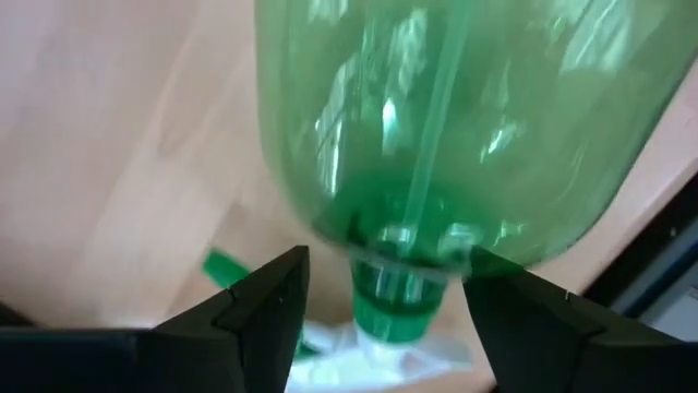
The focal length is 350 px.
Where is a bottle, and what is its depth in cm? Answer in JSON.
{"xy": [458, 143], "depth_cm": 13.3}
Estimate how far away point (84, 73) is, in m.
0.134
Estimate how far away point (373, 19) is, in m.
0.125
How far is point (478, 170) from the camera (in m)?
0.137
